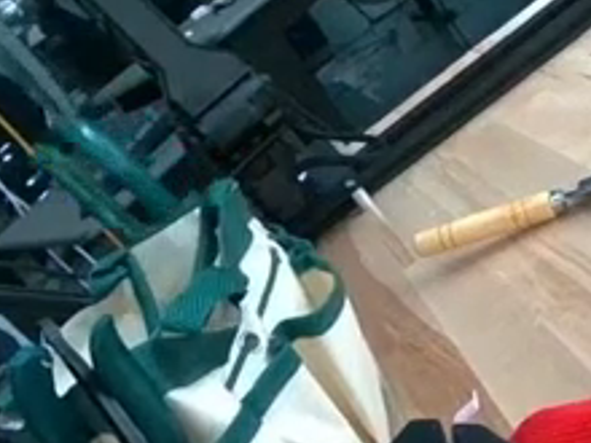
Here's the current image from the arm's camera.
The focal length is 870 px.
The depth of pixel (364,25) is 384.5cm.
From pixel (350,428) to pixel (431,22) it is 374.3cm.
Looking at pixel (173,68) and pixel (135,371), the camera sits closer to pixel (135,371).
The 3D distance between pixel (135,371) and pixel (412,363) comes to 22.1cm.
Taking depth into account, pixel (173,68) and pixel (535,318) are 41.3cm apart.
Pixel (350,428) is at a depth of 35.8cm.
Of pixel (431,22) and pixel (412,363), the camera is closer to pixel (412,363).
